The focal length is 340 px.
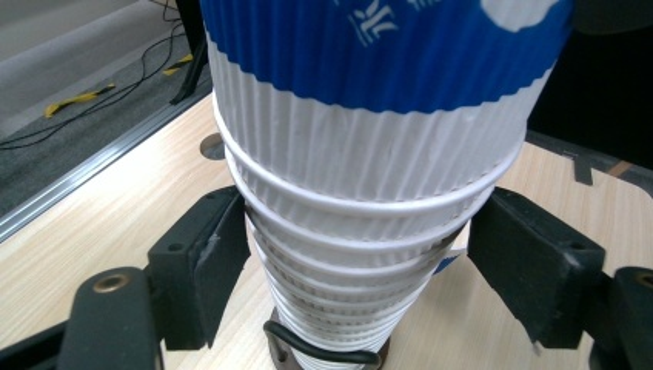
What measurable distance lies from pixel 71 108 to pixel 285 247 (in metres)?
1.691

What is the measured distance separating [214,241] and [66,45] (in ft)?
6.807

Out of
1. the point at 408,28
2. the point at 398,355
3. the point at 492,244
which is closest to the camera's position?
the point at 408,28

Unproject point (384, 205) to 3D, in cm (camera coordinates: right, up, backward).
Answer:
(1.0, -0.4, -6.0)

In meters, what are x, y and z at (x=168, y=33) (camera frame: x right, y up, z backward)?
(-0.878, 0.843, -1.840)

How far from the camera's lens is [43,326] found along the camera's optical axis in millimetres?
289

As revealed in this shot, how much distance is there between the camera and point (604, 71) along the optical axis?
0.946 m

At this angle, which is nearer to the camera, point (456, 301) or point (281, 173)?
point (281, 173)

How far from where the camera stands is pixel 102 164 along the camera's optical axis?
3.915 feet

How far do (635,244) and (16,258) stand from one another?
26.26 inches

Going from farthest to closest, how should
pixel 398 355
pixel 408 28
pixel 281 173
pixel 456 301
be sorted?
1. pixel 456 301
2. pixel 398 355
3. pixel 281 173
4. pixel 408 28

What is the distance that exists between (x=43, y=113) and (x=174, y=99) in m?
0.499

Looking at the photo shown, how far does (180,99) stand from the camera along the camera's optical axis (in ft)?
4.814

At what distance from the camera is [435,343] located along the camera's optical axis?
0.303 metres

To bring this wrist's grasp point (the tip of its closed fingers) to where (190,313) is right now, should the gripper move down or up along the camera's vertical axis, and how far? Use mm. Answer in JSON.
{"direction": "down", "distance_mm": 19}

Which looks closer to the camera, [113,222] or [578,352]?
[578,352]

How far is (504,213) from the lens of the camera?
3.26 inches

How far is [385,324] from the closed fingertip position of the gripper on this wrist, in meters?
0.051

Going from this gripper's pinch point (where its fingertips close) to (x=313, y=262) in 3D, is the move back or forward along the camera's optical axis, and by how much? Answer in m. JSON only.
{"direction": "back", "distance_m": 0.035}

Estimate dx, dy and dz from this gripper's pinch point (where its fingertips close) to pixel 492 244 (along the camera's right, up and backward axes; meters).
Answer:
(0.034, -0.008, 0.025)

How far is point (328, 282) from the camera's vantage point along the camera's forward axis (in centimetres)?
8.5

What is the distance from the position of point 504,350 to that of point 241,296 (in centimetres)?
24.9

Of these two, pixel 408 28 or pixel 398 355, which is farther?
pixel 398 355

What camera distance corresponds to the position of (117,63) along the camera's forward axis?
1603 millimetres

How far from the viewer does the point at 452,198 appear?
0.062 m

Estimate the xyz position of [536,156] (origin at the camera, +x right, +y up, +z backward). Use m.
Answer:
(0.296, 0.040, -0.468)
